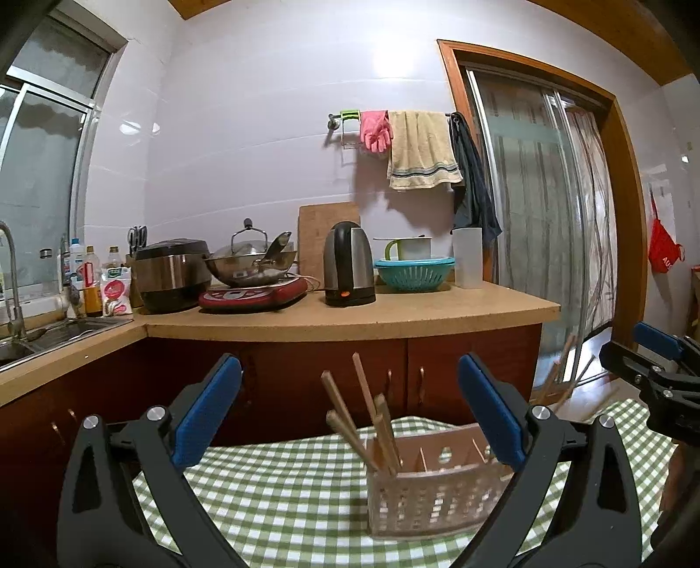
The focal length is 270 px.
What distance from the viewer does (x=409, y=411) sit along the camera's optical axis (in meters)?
0.60

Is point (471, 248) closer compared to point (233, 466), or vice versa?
point (233, 466)

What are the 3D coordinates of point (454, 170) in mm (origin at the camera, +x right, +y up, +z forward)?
(417, 443, 948)

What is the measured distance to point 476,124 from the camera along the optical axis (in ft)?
3.65

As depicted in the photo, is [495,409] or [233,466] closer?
[495,409]

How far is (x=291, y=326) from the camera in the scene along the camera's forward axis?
573 mm

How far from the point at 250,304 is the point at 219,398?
0.65 m

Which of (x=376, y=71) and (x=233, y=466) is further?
(x=376, y=71)

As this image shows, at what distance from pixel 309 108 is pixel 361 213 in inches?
22.85

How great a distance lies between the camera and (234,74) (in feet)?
3.47

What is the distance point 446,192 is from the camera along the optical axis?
1.07m

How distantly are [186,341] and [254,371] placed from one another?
212mm

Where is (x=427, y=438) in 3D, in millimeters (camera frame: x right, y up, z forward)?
(85, -171, 251)

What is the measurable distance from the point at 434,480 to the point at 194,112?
172.8 cm

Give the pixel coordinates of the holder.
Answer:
(433,503)

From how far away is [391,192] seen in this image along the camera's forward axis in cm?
108.7

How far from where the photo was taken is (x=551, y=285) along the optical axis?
1.31 metres

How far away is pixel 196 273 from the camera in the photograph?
826 mm
